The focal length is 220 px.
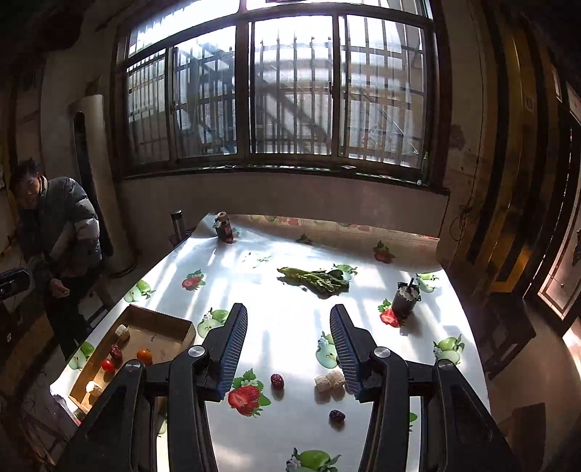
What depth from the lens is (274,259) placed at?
26.68 inches

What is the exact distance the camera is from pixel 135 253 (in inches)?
78.60

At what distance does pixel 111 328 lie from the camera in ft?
1.23

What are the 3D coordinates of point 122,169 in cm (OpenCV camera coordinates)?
(-154.8, -77.3, 157.9)

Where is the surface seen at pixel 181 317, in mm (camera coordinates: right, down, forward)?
(-250, 158, 472)

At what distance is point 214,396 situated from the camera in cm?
6.6

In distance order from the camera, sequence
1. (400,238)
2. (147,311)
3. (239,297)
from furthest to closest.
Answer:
(400,238)
(239,297)
(147,311)

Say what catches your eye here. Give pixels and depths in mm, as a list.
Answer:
- shallow brown cardboard tray (189,336): 400 mm
- dark red date (277,380): 336 mm

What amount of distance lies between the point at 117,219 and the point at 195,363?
2.19 metres

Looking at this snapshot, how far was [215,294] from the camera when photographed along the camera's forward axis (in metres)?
0.54

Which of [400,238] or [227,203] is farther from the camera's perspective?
[227,203]

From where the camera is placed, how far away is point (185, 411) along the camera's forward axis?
48mm

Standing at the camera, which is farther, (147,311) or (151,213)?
(151,213)

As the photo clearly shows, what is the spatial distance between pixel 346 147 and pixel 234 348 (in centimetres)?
141.0

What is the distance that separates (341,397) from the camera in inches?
12.46

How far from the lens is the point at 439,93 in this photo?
2.664ft

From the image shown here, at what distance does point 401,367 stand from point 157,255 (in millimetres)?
2295

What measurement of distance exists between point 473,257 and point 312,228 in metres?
1.18
